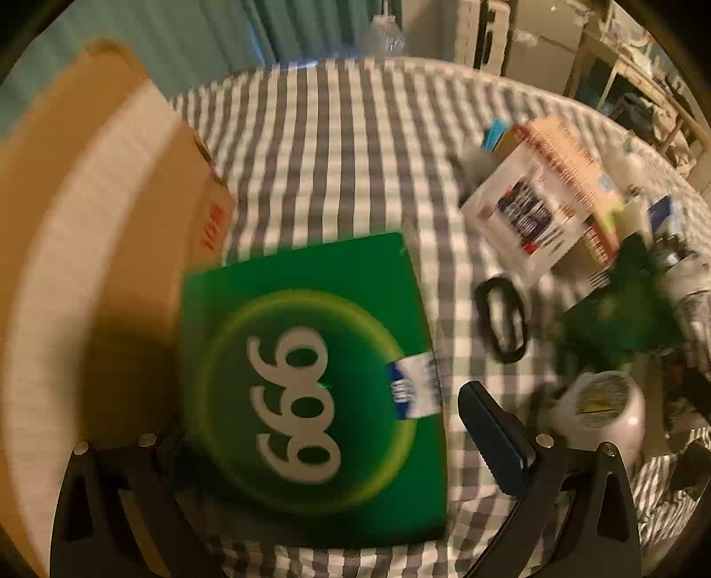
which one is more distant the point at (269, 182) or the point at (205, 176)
the point at (269, 182)
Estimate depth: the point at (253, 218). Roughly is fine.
0.17 meters
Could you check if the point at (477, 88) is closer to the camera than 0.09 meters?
nope
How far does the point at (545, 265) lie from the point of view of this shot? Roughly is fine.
0.13 meters
